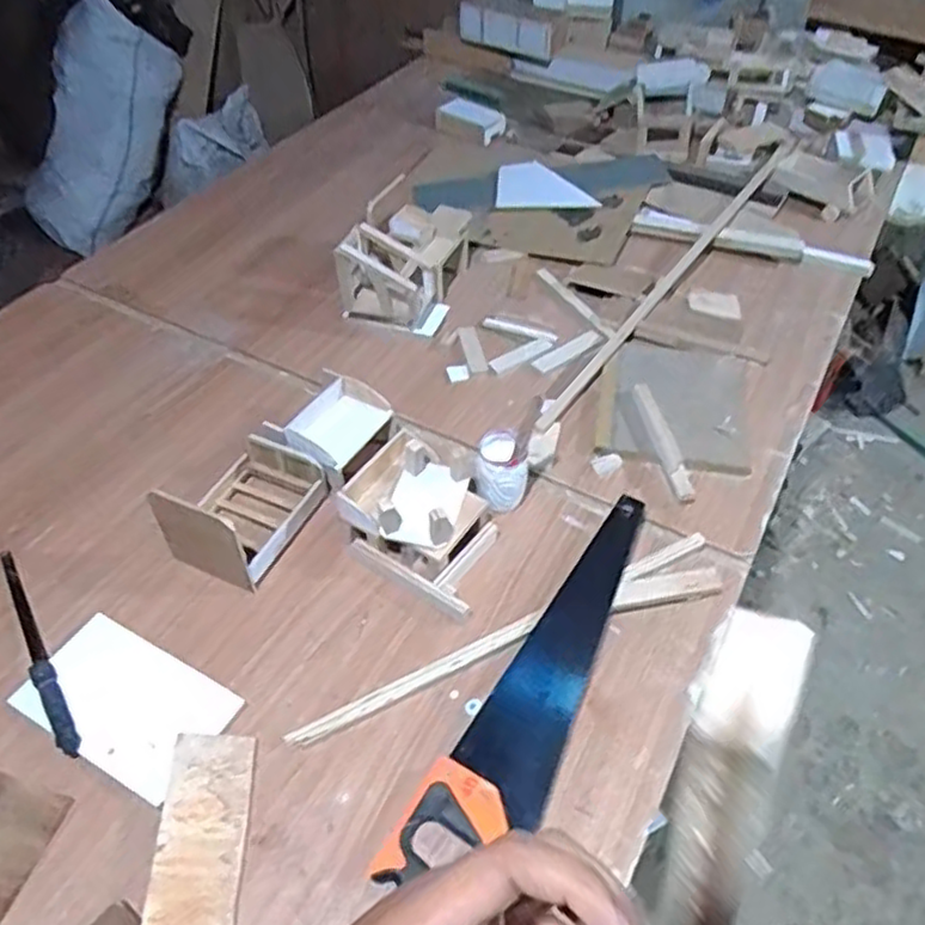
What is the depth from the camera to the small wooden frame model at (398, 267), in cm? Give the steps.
Edge pixels: (334, 266), (457, 266)
Physical size across the view ≈ 20.3 cm
Size in the image = 457 - 334 = 123 px
Focal length ≈ 760 px
Depth = focal length * physical size / size in the image = 760 * 20.3 / 123 = 125.4 cm
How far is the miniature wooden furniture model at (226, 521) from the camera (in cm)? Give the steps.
Edge pixels: (277, 442), (183, 563)
Physical size across the view ≈ 18.2 cm
Size in the image = sqrt((277 - 183)^2 + (563 - 442)^2) = 153 px
Depth = focal length * physical size / size in the image = 760 * 18.2 / 153 = 90.4 cm
